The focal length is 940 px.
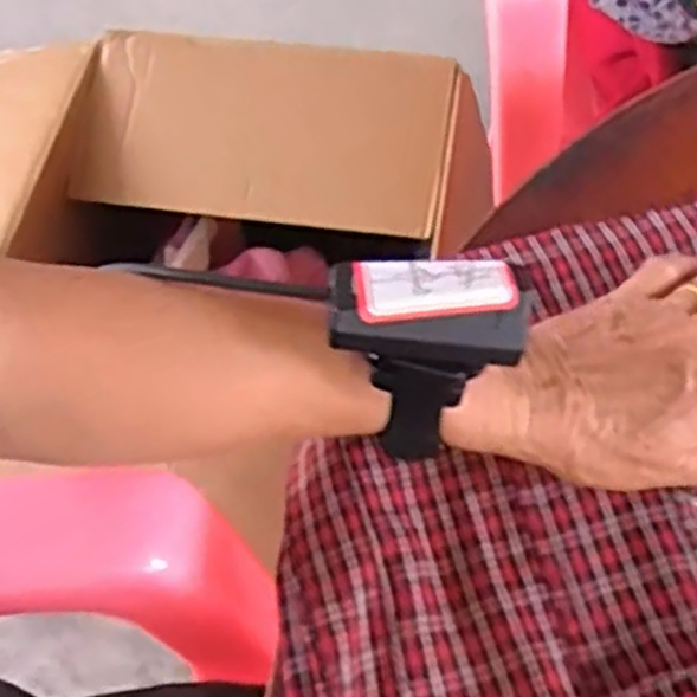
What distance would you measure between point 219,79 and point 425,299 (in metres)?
0.50

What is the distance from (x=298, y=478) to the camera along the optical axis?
1.359ft

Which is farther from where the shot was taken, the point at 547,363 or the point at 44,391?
the point at 547,363

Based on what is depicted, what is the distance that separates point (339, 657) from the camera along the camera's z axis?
363mm

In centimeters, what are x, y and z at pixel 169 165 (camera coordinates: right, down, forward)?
(-15.1, -15.5, 77.8)

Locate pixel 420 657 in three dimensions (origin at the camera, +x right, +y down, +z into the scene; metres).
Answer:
(0.027, 0.113, 0.369)

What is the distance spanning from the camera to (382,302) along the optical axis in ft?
1.07

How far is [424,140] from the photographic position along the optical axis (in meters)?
0.75

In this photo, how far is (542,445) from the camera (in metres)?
0.37

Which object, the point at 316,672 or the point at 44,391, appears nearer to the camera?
the point at 44,391

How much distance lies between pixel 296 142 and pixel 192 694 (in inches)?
17.26

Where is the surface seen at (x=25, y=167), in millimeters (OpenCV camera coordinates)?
(-271, -153, 776)

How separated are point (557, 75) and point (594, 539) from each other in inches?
11.40

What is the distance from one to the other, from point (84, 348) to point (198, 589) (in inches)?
5.12

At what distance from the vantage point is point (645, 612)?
37.5cm

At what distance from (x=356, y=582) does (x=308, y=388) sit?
0.08 metres

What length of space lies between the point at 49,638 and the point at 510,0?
2.382ft

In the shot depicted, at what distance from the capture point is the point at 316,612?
0.37 m

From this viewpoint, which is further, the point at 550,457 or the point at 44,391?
the point at 550,457

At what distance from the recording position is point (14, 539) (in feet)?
1.22

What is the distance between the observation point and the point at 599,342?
0.39m
